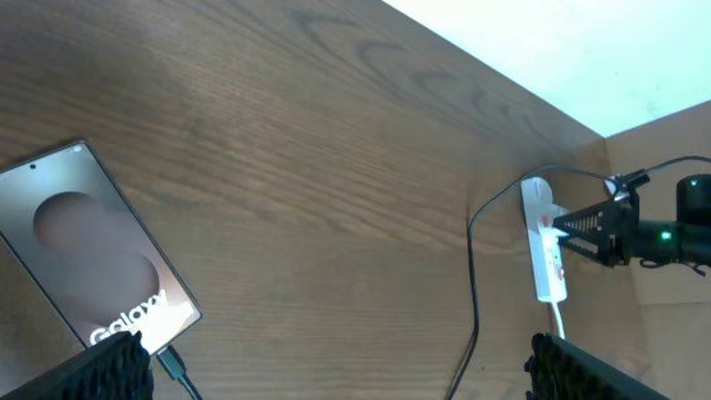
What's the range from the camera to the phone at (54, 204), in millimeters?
about 288 mm
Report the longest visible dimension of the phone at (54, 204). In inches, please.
about 6.3 in
